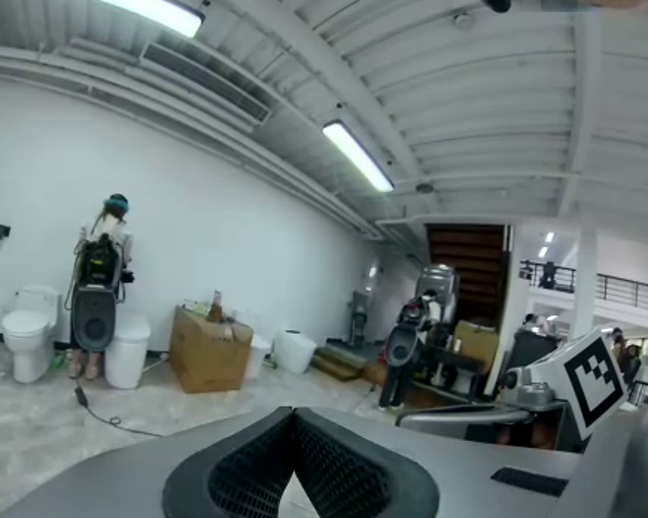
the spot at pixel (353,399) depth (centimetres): 234.8
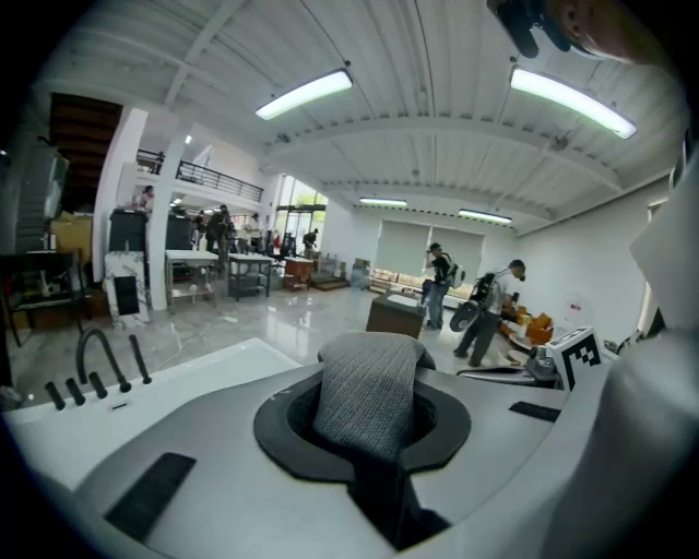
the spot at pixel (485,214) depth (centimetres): 279.4
